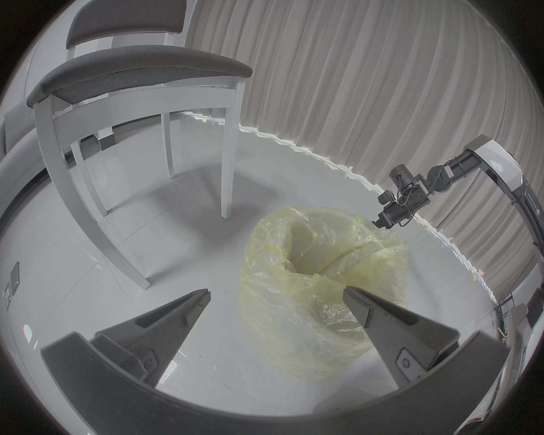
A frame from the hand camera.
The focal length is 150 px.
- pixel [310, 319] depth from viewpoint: 12.6cm
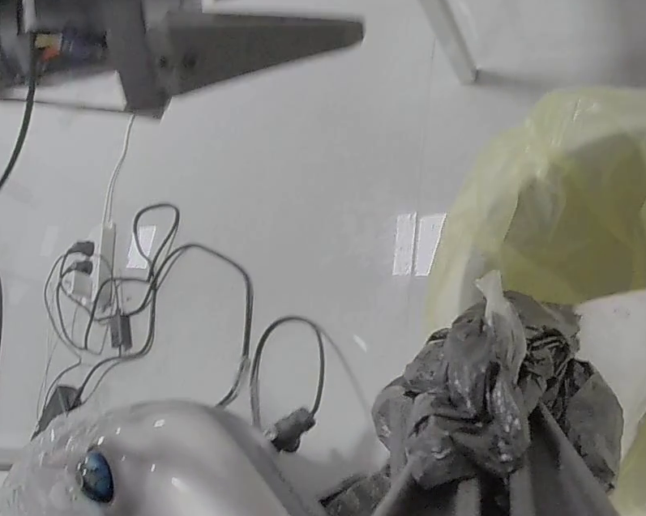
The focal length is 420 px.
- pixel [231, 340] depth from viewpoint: 65.5cm
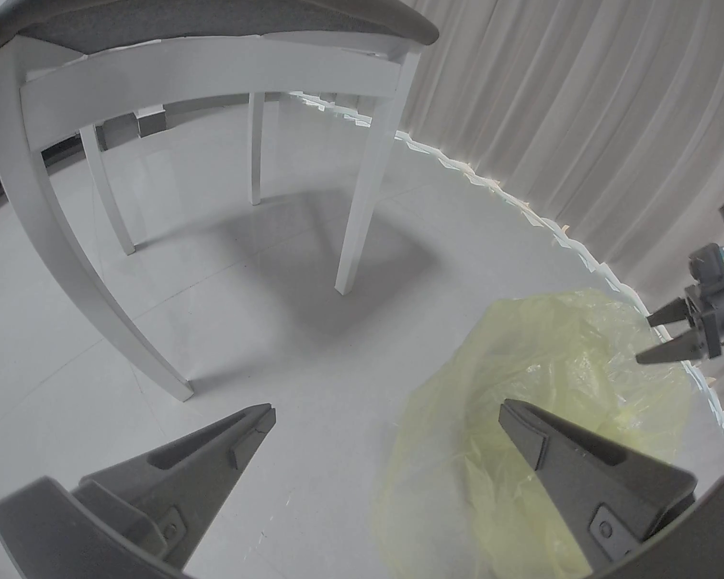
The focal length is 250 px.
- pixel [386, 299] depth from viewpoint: 50.8cm
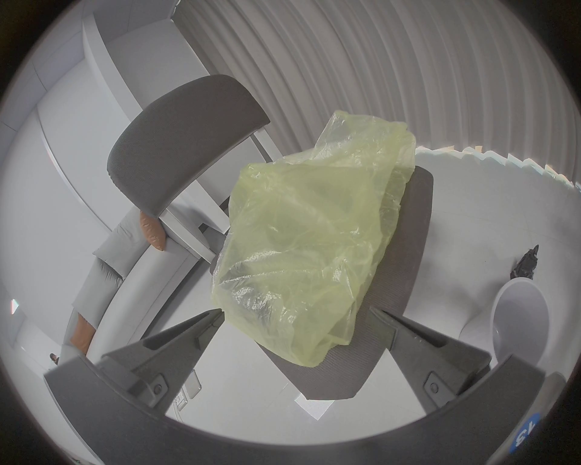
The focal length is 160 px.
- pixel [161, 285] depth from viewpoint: 89.3cm
